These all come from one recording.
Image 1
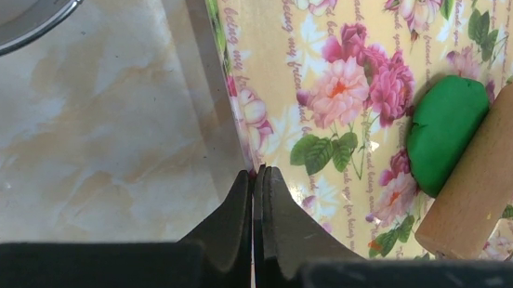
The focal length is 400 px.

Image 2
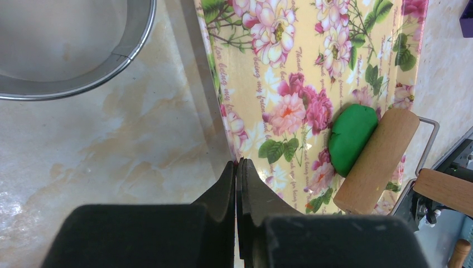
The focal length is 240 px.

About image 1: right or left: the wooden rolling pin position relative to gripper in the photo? Right.
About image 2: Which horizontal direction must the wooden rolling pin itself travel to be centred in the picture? Left.
